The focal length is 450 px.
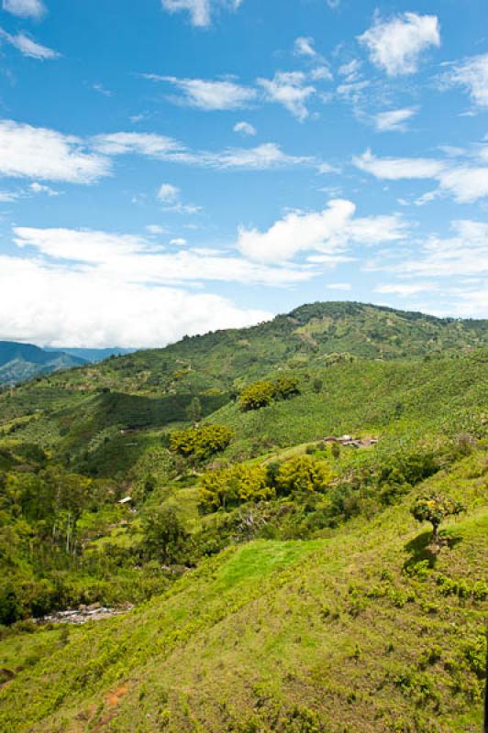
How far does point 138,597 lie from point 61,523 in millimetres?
23362

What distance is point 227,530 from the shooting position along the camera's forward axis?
5991 centimetres

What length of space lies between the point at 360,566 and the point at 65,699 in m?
21.4

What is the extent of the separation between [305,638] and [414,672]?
5915 millimetres

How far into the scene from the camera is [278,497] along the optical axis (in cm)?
6675

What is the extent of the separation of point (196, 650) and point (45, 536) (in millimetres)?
45589

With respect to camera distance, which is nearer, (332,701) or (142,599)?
(332,701)

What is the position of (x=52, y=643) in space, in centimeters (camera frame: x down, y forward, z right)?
(2503, 4100, -1725)

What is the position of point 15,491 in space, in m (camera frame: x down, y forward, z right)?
(19.80, 71.88, -36.19)

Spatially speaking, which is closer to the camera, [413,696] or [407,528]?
[413,696]

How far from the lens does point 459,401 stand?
76688mm

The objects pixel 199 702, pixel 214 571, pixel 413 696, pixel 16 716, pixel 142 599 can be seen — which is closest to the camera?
pixel 413 696

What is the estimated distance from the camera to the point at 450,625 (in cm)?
1925

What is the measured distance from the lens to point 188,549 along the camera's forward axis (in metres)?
59.3

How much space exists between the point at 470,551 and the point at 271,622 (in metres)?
11.2

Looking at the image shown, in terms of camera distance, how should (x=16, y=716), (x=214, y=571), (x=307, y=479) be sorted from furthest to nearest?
(x=307, y=479), (x=214, y=571), (x=16, y=716)

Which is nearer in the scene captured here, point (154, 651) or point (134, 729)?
point (134, 729)

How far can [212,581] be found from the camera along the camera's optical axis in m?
39.7

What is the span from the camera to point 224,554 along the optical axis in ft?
147

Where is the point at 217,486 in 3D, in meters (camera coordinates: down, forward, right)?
(18.73, 71.12, -4.09)

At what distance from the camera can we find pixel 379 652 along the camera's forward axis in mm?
19594

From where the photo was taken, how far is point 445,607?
2011cm

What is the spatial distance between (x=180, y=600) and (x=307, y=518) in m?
17.0
